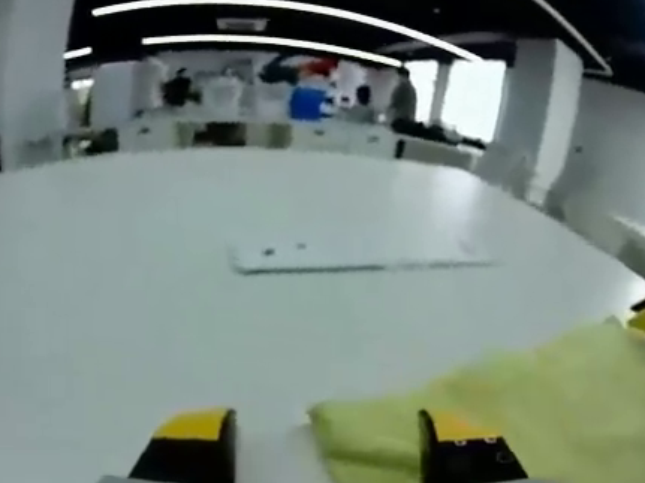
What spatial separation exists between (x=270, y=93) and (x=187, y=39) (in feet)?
16.257

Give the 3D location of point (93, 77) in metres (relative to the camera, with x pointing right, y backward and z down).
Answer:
(-1.484, -1.465, -1.139)

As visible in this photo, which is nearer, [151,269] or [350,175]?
[151,269]

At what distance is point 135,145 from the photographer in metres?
1.724

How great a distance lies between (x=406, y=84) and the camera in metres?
4.479

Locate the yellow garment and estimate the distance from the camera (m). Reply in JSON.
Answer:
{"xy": [567, 420], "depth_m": 0.123}

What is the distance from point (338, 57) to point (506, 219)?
649.3cm

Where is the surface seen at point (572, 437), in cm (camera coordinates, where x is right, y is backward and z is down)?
(14.4, -11.1, 10.6)

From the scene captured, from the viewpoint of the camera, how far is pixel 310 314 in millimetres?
204

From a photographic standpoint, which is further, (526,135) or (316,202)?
(526,135)

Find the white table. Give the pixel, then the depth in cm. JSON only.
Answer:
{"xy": [59, 331], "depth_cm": 14.6}

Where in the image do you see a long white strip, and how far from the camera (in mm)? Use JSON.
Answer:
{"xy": [356, 248], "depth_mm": 303}

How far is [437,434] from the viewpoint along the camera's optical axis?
3.24 inches

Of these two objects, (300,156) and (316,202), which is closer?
(316,202)

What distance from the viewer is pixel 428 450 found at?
79mm

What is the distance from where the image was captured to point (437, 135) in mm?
2627

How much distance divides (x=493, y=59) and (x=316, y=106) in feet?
14.256

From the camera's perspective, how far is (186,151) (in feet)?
2.249

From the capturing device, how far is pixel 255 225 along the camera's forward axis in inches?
12.98

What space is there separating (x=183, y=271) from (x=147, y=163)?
45.4 centimetres
